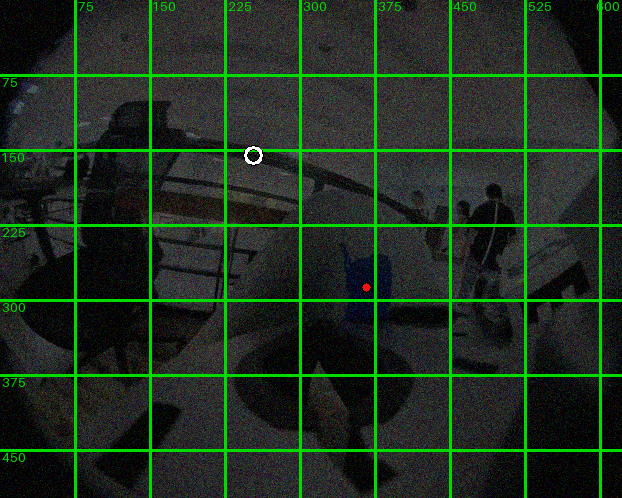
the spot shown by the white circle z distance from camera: 66 cm
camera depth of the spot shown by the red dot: 12 cm
